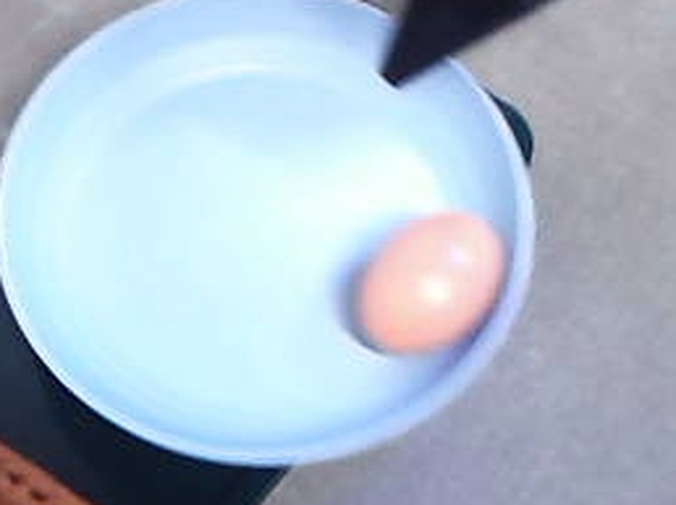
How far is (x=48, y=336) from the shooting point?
17.48 inches

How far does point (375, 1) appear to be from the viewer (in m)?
0.572

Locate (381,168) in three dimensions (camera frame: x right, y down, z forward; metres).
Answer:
(0.018, -0.035, 0.503)

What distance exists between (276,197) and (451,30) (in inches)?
3.90

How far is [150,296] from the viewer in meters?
0.472

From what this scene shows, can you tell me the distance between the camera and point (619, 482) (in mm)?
464

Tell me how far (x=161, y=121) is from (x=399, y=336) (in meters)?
0.146

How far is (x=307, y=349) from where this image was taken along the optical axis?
46.5 cm

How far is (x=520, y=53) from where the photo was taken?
56.2 centimetres

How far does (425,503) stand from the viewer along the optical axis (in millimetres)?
454

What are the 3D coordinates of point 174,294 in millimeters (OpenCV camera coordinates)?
(-66, 17, 474)

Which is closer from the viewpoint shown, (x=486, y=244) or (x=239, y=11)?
(x=486, y=244)

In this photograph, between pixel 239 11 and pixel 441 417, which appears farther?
pixel 239 11

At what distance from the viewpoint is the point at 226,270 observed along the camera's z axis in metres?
0.480

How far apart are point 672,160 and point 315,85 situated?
0.530ft

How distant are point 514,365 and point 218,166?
0.487 feet

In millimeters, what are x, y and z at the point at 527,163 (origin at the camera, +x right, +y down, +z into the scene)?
(83, -39, 531)

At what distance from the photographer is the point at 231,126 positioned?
1.676 feet

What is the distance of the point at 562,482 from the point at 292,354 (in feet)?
0.380

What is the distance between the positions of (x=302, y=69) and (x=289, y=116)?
0.023 meters
